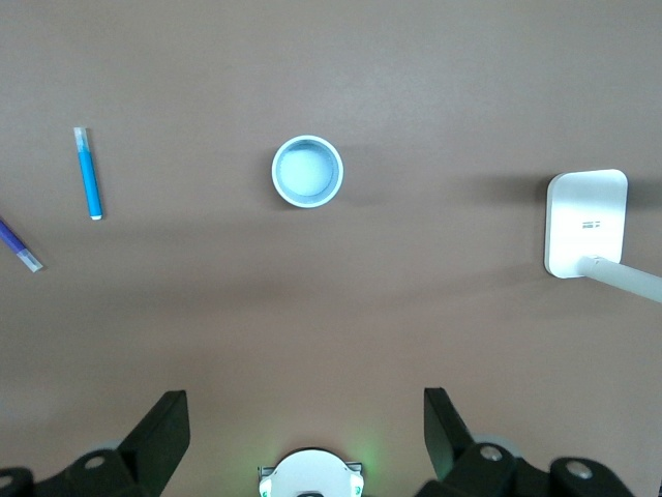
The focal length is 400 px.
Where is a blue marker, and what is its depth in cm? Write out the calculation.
Pixel: (81, 135)
Opposite edges: (79, 128), (97, 219)
Apparent size = √((97 - 79)² + (219 - 128)²) = 93 px
Actual size ≈ 13.2 cm
Depth = focal length · actual size / apparent size = 400 · 13.2 / 93 = 56.8 cm
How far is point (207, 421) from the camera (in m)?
0.691
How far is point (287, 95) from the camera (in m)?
0.573
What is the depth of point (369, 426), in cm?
70.9
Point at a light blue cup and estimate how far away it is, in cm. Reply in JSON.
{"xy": [306, 170], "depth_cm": 59.4}
